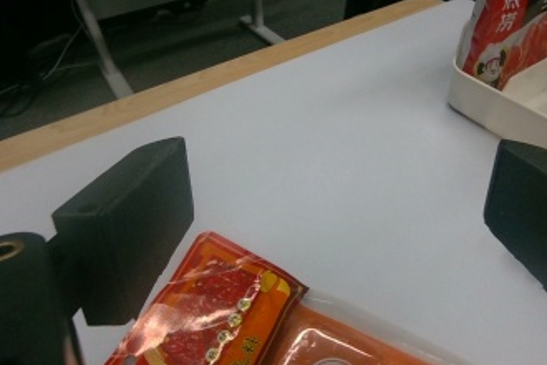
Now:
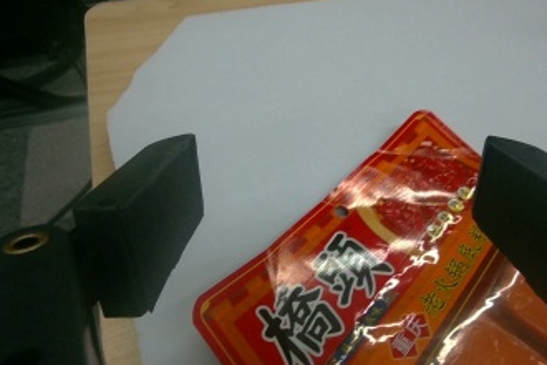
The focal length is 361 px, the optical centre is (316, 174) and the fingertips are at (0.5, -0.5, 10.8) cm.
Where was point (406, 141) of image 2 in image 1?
[193, 266]
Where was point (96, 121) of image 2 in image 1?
out of view
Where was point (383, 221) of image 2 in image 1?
[167, 359]
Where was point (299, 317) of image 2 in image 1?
out of view
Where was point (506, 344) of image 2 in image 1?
out of view
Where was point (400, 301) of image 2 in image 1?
out of view
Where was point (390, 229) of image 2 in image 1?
out of view
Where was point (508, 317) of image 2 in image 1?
out of view
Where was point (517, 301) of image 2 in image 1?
out of view
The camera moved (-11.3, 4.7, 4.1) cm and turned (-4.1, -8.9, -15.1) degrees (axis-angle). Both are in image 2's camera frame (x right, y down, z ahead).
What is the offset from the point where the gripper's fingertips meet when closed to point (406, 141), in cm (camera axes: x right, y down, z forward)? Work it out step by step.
In image 1: (193, 266)
Lens distortion: small
Corrected for the turn = (193, 266) rotated by (4.1, 8.9, 15.1) degrees = (238, 210)
Shift in x = 238 − 406 = -168 px
Pixels from centre = 238 − 316 = -78 px
Depth = (focal length × move right − pixels from centre × move ahead) ÷ shift = (361 × (-11.3) − (-78) × 4.1) ÷ (-168) = (-4079.3 − (-319.8)) ÷ (-168) = -3759.5 ÷ (-168) = 22.4 cm
Right of the camera = (x − centre x) × depth ÷ focal length = (406 − 316) × 22.4 ÷ 361 = 5.6 cm
Down from the camera = (y − centre y) × depth ÷ focal length = (141 − 174) × 22.4 ÷ 361 = -2.0 cm
From the fingertips = (right, down, depth) − fingertips = (5.6, -2.0, 22.4) − (0.5, -0.5, 10.8) = (5.1, -1.5, 11.6) cm
Between the fingers? no
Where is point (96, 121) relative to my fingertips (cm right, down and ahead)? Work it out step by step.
In image 1: out of view, so can't triangulate
Estimated depth ≈ 24.8 cm
Right of the camera = (x − centre x) × depth ÷ focal length = (96 − 316) × 24.8 ÷ 361 = -15.1 cm
Down from the camera = (y − centre y) × depth ÷ focal length = (121 − 174) × 24.8 ÷ 361 = -3.6 cm
From the fingertips = (right, down, depth) − fingertips = (-15.1, -3.6, 24.8) − (0.5, -0.5, 10.8) = (-15.6, -3.1, 14.0) cm
Between the fingers? no
